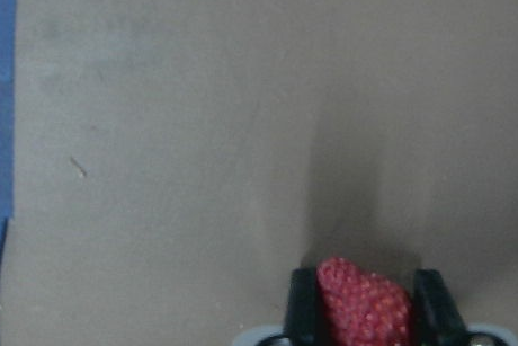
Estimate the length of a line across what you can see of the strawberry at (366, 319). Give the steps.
Physical span ≈ 2.2 cm
Endpoints: (328, 323), (412, 315)
Span in the image = √((412 − 328)² + (323 − 315)²) = 84 px
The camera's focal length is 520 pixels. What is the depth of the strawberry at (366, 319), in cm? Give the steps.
Distance from the camera = focal length × physical span ÷ span in the image = 520 × 2.2 ÷ 84 = 13.6 cm
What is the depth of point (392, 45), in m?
0.14
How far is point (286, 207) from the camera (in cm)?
15.0
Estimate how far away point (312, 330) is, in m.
0.12
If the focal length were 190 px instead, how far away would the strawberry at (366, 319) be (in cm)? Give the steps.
Distance from the camera = focal length × physical span ÷ span in the image = 190 × 2.2 ÷ 84 = 5.0 cm
